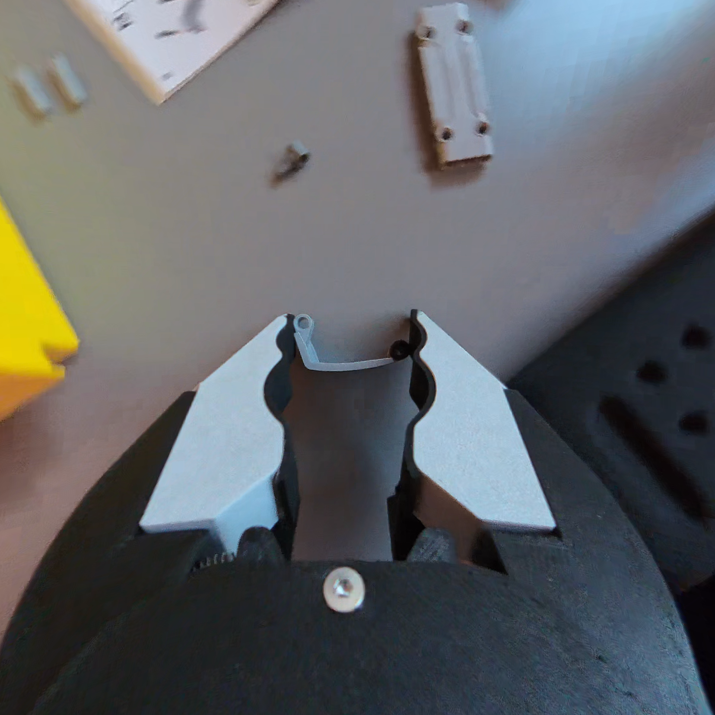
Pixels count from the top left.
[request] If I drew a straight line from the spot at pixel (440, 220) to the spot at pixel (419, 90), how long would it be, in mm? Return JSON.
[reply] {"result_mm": 63}
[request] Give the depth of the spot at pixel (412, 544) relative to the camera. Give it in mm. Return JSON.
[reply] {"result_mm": 147}
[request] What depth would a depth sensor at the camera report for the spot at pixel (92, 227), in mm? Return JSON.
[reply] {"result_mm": 158}
